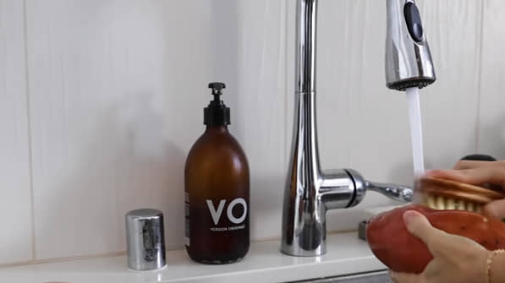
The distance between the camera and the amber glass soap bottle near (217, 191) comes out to 1.33 m.
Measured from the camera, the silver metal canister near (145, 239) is 1.31 m away.
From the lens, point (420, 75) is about 1.20 m away.
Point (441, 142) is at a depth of 1.60 m.
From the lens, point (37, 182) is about 1.32 m away.
